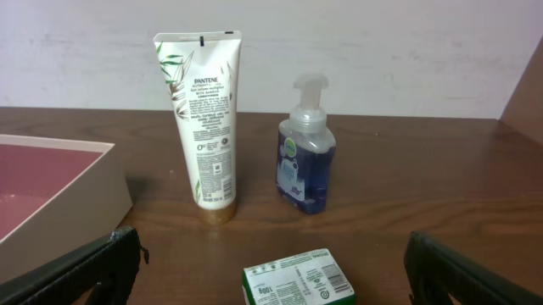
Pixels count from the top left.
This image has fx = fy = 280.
To place the Pantene tube at the box at (66, 203), the robot would have to move it horizontally to the left in the image.
In the frame, the Pantene tube relative to the bottle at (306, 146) is on the left.
Vertical direction of the Pantene tube from the bottle in the frame: up
The answer for where the bottle is vertically in the image relative to the box at (66, 203) is up.
